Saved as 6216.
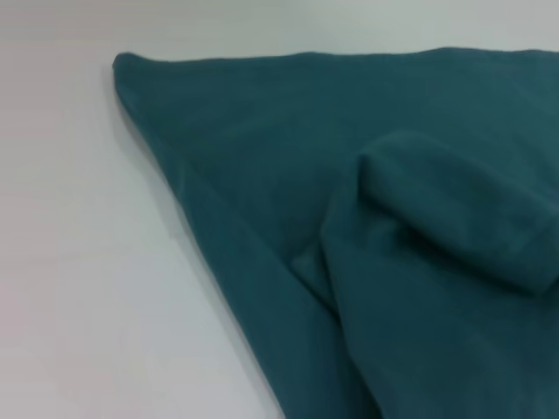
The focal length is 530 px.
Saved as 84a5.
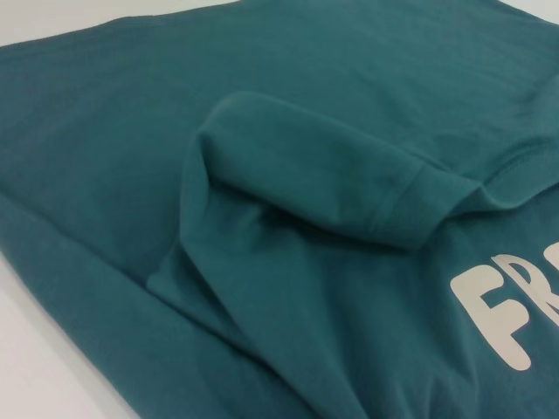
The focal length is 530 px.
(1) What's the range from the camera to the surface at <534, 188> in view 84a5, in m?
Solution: 0.321 m
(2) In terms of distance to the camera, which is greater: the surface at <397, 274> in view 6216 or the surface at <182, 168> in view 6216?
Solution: the surface at <182, 168> in view 6216
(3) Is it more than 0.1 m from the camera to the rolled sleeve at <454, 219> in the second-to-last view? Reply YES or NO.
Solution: YES
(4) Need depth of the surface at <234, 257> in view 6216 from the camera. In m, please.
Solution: 0.288 m
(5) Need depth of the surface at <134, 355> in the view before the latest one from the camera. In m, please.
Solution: 0.241 m
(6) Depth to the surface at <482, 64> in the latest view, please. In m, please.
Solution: 0.433 m
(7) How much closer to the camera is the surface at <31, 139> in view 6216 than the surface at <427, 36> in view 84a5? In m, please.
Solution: 0.100 m
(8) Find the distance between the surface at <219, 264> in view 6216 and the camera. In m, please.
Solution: 0.285 m
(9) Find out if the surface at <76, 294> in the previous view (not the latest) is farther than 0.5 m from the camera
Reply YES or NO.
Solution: NO
